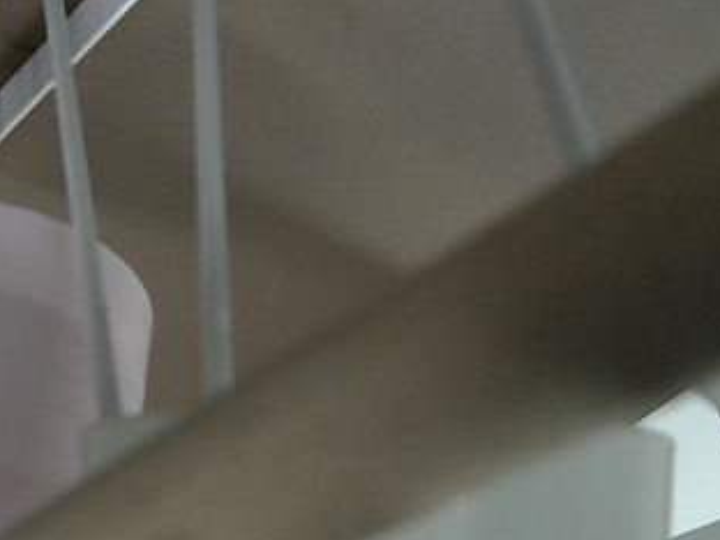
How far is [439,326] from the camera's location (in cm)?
6.2

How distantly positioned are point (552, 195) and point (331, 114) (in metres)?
0.24

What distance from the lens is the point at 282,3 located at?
0.858 ft

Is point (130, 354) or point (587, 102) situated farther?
point (587, 102)

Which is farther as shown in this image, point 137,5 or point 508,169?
point 508,169

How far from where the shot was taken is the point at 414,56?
28.7 centimetres

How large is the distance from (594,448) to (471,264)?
0.05m

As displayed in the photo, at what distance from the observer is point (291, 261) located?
1.167 ft

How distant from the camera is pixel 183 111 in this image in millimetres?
285

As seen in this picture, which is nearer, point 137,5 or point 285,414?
point 285,414

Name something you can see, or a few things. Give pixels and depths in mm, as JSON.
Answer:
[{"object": "wooden dowel", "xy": [278, 488], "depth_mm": 68}]

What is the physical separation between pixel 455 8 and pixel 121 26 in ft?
0.28

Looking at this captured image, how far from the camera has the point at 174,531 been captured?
71 millimetres

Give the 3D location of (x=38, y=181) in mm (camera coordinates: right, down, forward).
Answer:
(-90, -25, 294)

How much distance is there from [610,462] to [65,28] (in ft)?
0.59

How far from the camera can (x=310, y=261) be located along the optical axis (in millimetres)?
358

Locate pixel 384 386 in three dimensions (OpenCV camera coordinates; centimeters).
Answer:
(0.1, 0.7, 6.3)

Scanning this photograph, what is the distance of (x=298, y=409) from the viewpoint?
6.5cm
